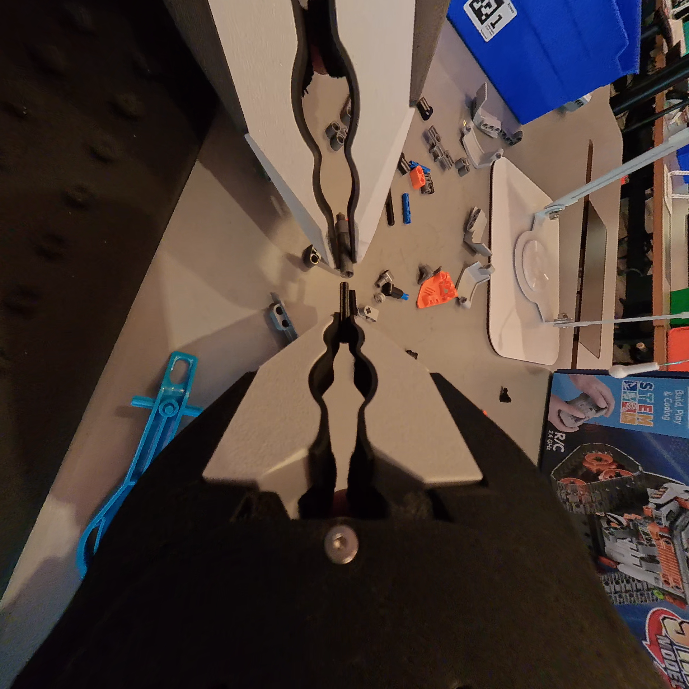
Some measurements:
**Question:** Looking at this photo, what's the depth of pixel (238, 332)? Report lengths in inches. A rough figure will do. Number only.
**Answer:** 6

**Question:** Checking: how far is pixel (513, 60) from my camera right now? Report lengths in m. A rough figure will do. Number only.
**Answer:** 0.30

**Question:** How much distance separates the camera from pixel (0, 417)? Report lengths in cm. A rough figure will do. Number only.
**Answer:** 10

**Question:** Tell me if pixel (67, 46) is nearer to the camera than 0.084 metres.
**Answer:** No.

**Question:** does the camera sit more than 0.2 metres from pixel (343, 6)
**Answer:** No.

